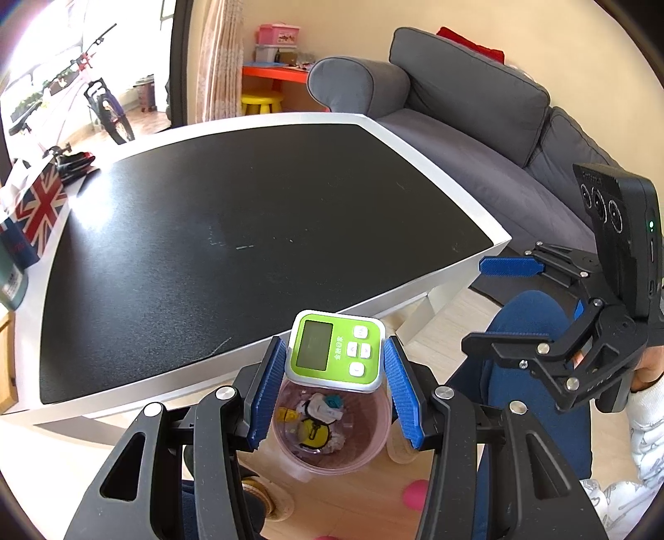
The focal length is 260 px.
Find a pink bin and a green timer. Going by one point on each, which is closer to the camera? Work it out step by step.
Pink bin: at (367, 411), depth ≈ 47.7 cm
Green timer: at (335, 351), depth ≈ 11.9 cm
Comparison: 11.9 < 47.7
Answer: green timer
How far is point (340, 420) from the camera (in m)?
0.545
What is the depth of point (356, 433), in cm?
51.0
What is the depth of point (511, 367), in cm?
10.5
